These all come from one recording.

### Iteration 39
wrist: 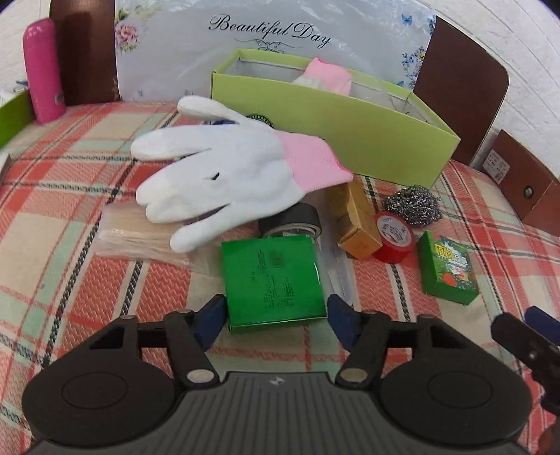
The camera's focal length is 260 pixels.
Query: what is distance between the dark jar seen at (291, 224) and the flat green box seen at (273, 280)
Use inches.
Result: Around 1.7 inches, point to point.
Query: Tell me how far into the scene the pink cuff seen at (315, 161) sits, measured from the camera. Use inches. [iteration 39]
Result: It's 8.0 inches away.

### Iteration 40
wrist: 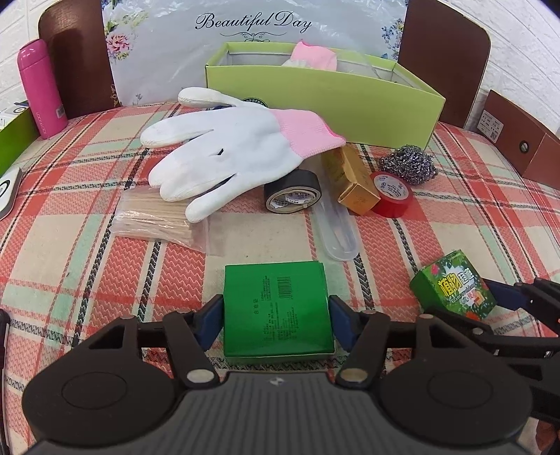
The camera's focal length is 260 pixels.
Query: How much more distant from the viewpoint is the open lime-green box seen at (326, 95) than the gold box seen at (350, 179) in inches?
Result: Roughly 1.8 inches farther from the camera.
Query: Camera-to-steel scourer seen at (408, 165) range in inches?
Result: I'd say 9.1 inches.
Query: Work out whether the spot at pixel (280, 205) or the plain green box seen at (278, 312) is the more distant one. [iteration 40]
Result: I think the spot at pixel (280, 205).
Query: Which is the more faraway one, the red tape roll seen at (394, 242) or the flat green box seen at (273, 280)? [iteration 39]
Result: The red tape roll lies farther out.
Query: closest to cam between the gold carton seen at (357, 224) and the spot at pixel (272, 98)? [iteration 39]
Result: I'd say the gold carton seen at (357, 224).
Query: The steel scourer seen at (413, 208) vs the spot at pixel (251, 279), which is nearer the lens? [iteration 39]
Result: The spot at pixel (251, 279), I think.
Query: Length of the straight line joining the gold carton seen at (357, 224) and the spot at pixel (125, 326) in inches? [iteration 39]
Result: roughly 6.3 inches
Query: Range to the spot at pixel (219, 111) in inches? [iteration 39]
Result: About 7.3 inches.
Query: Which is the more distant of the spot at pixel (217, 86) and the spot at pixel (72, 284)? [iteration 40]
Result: The farther one is the spot at pixel (217, 86).
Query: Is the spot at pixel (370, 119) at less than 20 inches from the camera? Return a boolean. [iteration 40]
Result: true
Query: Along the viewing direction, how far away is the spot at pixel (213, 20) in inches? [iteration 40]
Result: That's 11.0 inches.
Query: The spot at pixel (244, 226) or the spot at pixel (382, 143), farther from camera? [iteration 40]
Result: The spot at pixel (382, 143) is the more distant one.
